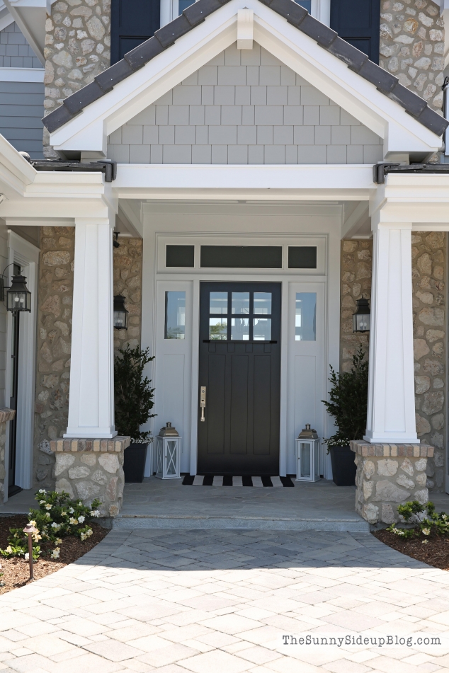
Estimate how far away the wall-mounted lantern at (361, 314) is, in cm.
719.1
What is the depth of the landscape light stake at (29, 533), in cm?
420.7
